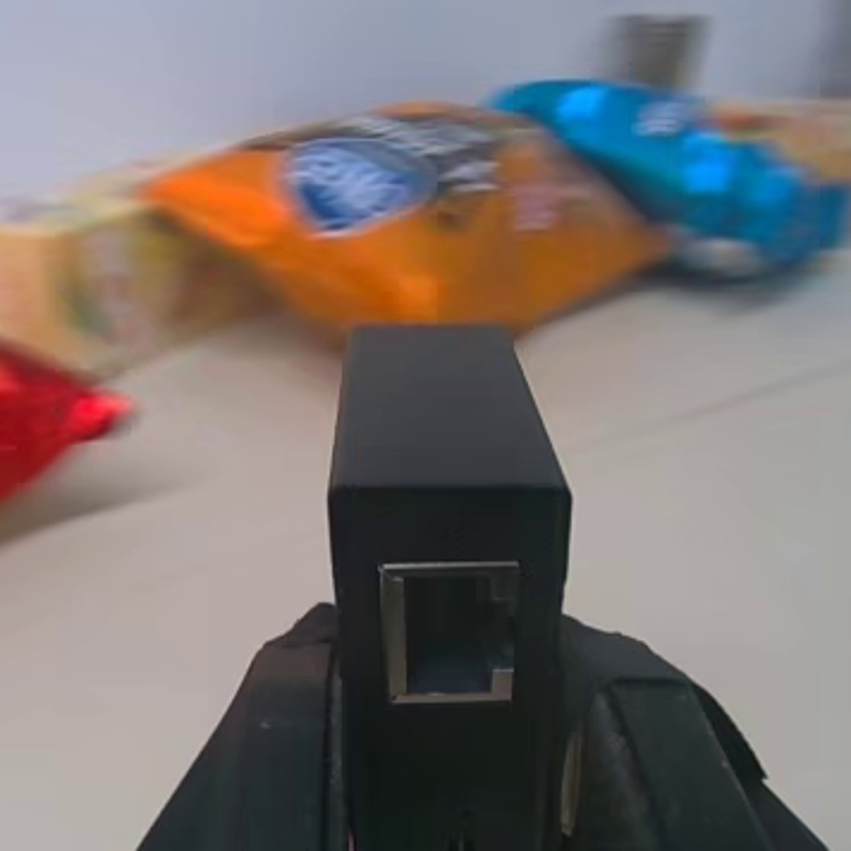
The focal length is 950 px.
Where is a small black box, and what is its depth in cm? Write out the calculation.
Location: (448, 488)
Edge pixels: (340, 646), (555, 646)
Span in pixels = 555 - 340 = 215 px
Actual span ≈ 1.7 cm
Depth = focal length × actual span / span in pixels = 950 × 1.7 / 215 = 7.5 cm
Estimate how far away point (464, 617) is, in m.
0.076
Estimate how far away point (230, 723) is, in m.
0.073
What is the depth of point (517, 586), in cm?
7.5
